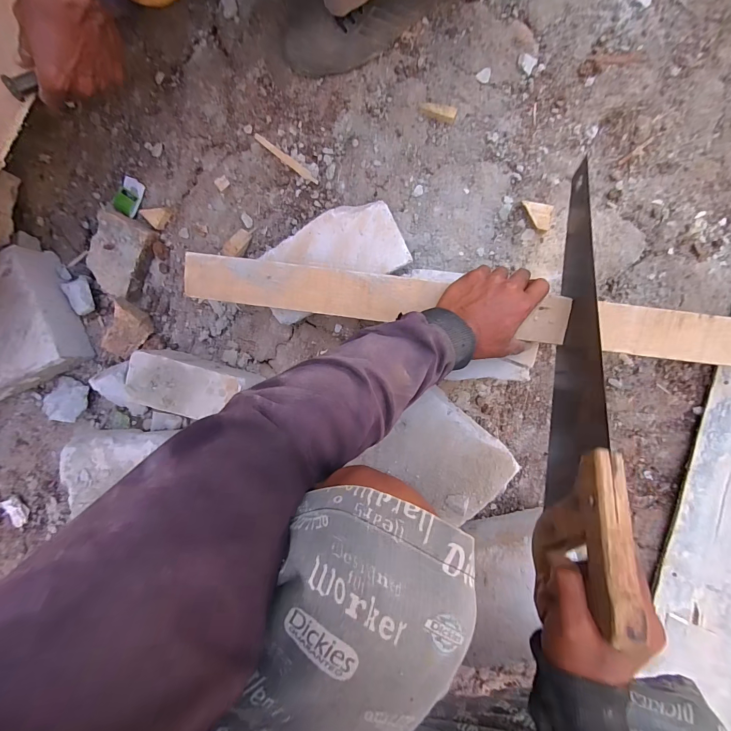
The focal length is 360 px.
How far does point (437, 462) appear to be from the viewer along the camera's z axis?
0.481 m

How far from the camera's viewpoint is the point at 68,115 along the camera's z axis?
1.877 ft

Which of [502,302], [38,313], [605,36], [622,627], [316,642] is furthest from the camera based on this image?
[38,313]

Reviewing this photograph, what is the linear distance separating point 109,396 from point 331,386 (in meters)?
0.533

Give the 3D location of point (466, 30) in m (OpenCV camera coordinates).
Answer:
(0.139, -0.462, 0.491)

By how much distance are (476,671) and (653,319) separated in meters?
0.614

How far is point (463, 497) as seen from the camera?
48.5 centimetres

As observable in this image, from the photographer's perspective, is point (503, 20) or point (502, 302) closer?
point (502, 302)

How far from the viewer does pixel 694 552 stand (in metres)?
0.498

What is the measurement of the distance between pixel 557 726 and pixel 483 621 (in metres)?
0.231

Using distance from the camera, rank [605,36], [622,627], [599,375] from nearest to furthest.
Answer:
[622,627]
[599,375]
[605,36]

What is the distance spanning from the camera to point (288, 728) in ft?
0.525

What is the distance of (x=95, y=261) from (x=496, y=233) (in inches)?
24.89

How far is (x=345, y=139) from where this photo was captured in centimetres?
51.7

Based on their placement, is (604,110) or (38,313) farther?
(38,313)

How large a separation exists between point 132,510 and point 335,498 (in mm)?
92

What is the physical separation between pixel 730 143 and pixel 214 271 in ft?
2.221

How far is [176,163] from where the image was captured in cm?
55.9

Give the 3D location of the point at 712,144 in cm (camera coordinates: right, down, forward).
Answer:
(45.5, -28.9, 46.6)

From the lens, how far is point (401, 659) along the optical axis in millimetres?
148

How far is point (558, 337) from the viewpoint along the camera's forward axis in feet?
1.351

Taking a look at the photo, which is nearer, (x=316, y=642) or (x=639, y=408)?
(x=316, y=642)

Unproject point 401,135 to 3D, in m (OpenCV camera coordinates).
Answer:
(0.052, -0.331, 0.511)
